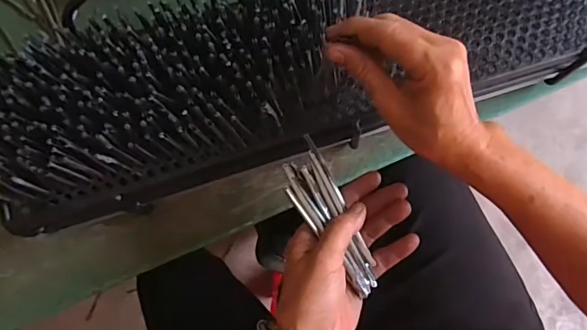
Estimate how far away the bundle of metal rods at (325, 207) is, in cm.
35.6
